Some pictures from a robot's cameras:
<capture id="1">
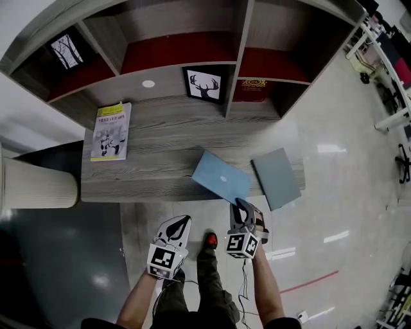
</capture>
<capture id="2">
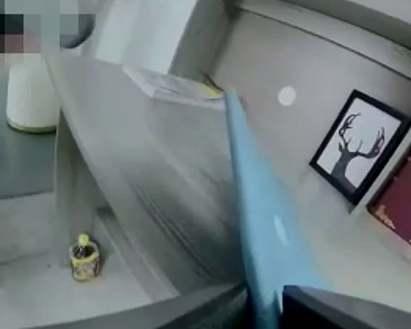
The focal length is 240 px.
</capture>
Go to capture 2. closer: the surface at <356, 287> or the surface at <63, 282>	the surface at <356, 287>
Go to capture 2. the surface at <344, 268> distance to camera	224 millimetres
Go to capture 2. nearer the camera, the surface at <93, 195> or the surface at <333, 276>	the surface at <333, 276>
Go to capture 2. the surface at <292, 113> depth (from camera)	553 millimetres
